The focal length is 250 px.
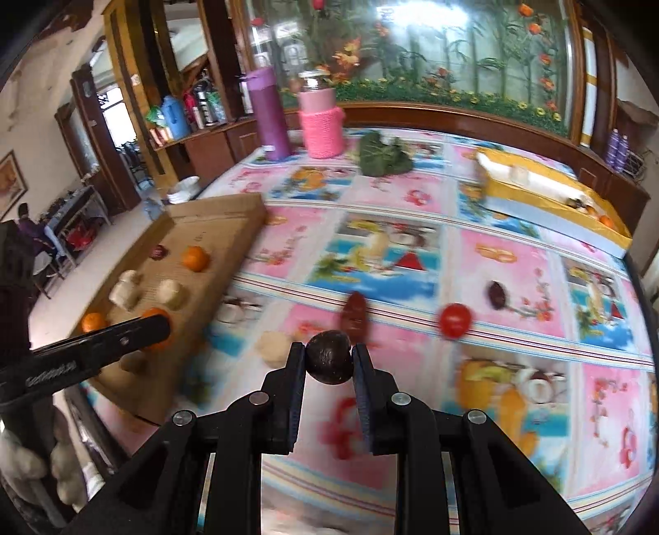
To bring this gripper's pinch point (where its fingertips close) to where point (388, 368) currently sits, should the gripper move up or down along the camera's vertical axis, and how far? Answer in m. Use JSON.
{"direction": "down", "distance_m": 0.027}

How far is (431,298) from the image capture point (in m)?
0.212

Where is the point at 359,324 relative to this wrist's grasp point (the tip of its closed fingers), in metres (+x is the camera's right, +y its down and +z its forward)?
(0.024, -0.006, 0.055)

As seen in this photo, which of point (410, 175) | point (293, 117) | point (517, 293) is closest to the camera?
point (517, 293)

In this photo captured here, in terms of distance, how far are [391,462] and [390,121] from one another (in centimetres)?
132.8

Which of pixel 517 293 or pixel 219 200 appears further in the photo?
pixel 219 200

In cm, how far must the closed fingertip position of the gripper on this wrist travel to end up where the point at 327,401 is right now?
6.0

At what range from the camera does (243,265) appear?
0.279 m

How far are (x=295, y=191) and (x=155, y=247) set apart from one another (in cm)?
23.4

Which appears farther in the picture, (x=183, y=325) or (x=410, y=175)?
(x=410, y=175)

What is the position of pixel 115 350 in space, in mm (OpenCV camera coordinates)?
(-120, 38, 104)

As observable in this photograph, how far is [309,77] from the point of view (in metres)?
0.348

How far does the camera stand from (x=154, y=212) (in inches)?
70.96

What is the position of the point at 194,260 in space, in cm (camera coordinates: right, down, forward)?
(-15.2, -2.8, 26.4)

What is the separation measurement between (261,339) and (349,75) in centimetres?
138.6

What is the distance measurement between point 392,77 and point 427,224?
1200mm

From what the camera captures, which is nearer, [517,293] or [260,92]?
[517,293]

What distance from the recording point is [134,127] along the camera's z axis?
56.79 inches

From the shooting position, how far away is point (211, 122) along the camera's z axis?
140.9 cm

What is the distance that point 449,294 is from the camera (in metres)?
0.211

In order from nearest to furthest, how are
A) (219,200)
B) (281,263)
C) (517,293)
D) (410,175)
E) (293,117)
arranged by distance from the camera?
(517,293) → (281,263) → (219,200) → (410,175) → (293,117)

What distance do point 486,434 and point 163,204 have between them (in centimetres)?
272.0

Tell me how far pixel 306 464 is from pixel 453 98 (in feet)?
4.635

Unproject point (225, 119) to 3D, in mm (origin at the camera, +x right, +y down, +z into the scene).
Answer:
(-670, -1097, 1327)

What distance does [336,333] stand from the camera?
121 millimetres

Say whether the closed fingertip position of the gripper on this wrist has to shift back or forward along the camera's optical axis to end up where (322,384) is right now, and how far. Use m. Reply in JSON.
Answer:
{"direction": "forward", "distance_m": 0.047}

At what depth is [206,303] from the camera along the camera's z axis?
0.219 meters
